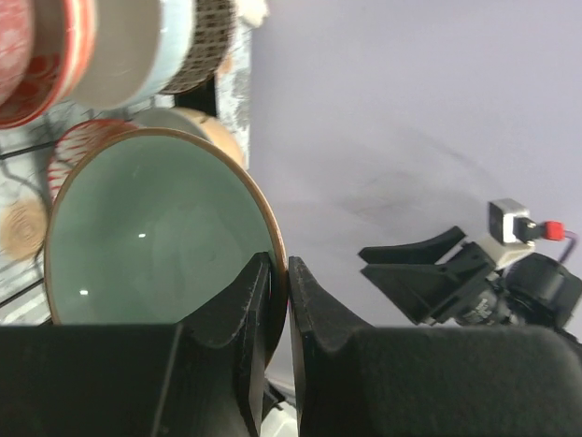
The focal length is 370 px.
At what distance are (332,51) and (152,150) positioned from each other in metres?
0.45

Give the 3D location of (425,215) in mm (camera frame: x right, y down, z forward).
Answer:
(208, -4, 573)

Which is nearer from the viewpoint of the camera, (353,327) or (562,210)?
(353,327)

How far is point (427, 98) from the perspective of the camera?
0.52 meters

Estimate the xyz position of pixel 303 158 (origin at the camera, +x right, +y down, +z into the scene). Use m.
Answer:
(0.020, -0.099, 0.608)

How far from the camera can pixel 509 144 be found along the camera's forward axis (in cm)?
50.4

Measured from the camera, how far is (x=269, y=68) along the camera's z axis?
0.57 meters

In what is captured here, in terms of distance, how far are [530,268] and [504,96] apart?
0.753ft

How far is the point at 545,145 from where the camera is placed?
1.611 ft

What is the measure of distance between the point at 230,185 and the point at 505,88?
48.1 cm

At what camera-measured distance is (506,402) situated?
3.0 cm

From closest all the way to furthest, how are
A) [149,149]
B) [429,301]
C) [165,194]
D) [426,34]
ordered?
[149,149], [165,194], [429,301], [426,34]

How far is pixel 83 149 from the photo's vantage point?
0.26 meters

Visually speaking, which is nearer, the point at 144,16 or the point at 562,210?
the point at 144,16

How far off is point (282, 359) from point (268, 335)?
721mm

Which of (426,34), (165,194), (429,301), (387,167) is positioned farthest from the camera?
(387,167)

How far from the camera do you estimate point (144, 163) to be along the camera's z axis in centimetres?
16.2

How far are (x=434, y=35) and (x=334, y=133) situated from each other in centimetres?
18.7

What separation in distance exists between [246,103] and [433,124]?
276 mm

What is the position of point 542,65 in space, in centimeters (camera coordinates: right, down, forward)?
(31.9, -19.3, 46.8)

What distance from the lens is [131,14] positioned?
17.9cm

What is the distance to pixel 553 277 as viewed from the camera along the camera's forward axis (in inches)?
16.32

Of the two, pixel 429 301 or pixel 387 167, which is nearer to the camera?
pixel 429 301
